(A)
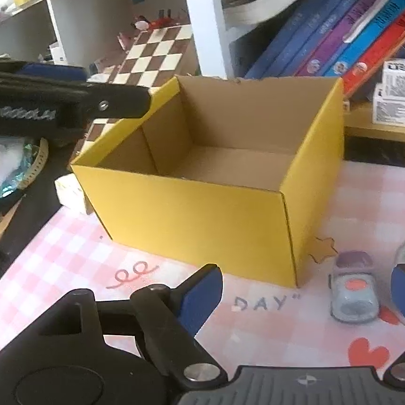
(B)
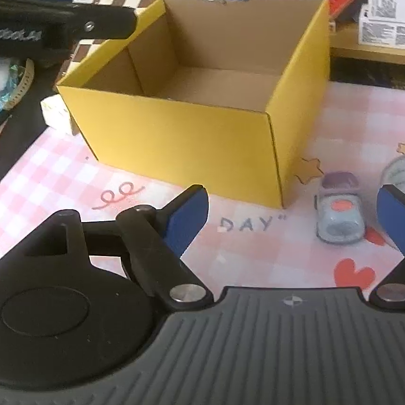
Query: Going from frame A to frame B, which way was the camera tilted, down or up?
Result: down
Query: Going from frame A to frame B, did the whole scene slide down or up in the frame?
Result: up
